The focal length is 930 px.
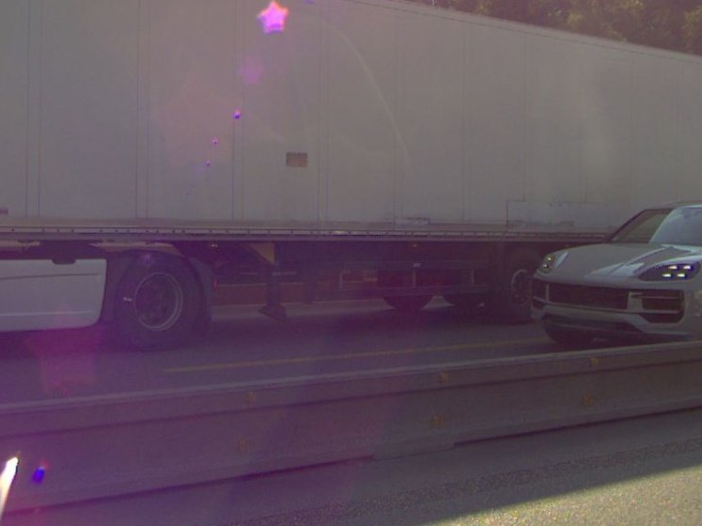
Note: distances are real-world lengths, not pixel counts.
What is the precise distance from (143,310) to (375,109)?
3789mm

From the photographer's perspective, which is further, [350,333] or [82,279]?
[350,333]

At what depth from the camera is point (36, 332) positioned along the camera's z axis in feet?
32.7

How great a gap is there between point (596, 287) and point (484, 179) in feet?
8.98

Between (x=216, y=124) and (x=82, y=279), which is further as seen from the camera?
(x=216, y=124)

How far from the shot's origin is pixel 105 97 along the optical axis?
8.95 m

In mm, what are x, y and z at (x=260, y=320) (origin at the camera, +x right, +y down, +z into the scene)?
(-1160, 715, 11860)

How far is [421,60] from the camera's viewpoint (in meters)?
11.9

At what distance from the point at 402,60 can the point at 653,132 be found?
538 cm

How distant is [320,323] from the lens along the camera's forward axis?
11.6 m

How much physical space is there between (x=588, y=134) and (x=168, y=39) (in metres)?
7.11

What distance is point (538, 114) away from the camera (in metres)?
13.5

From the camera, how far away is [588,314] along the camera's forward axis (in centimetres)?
1065

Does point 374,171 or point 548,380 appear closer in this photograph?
point 548,380

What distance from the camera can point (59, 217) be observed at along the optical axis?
8.80 meters

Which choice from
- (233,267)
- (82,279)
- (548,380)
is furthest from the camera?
(233,267)

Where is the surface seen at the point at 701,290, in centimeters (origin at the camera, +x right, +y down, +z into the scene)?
(343, 25, 1016)

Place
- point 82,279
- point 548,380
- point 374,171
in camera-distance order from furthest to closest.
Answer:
point 374,171
point 82,279
point 548,380

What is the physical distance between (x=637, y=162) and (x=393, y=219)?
5138 mm

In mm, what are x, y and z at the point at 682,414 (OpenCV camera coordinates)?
(2372, 1058, 7472)

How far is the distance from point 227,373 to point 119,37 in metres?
3.47

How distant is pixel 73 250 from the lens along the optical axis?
9.57 meters

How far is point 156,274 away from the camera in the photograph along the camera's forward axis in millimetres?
9673
